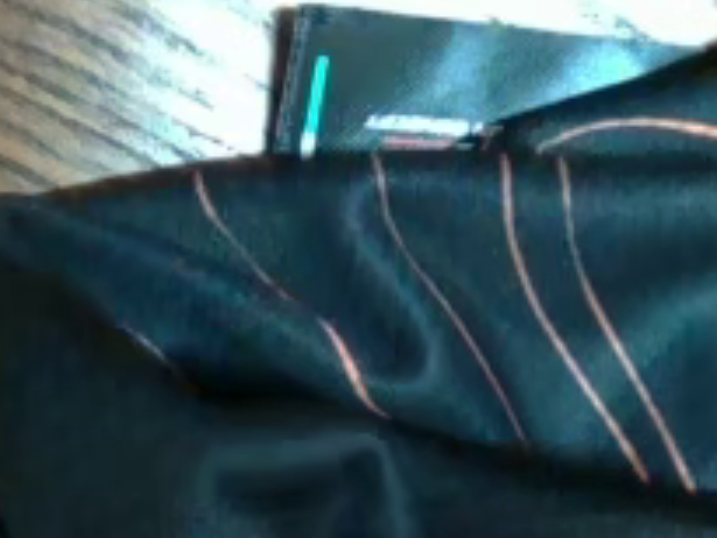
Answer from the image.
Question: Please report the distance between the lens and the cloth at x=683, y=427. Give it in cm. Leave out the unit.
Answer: 11.9

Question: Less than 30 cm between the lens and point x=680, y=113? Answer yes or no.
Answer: yes

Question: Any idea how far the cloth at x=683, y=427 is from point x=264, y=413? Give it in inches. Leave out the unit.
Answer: 1.7

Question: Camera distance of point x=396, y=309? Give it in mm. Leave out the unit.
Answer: 108

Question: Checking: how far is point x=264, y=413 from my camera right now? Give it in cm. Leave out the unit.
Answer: 10.6

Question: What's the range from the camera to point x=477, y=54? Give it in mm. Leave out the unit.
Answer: 112

